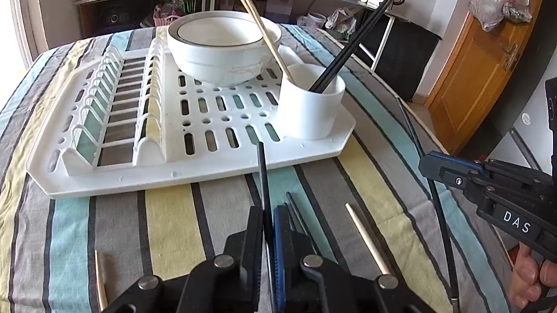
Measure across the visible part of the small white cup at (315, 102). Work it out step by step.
True size ≈ 6.2 cm
Opposite edges: (280, 96), (338, 107)
Size in pixels = √((338 − 280)² + (107 − 96)²) = 59 px
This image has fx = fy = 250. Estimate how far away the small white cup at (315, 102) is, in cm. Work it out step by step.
Distance = focal length × true size ÷ size in pixels = 250 × 6.2 ÷ 59 = 26.3 cm
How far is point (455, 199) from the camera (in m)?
0.25
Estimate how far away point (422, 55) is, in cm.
156.7
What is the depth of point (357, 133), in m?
0.31
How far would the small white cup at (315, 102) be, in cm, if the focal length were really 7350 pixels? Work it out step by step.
Distance = focal length × true size ÷ size in pixels = 7350 × 6.2 ÷ 59 = 772.4 cm
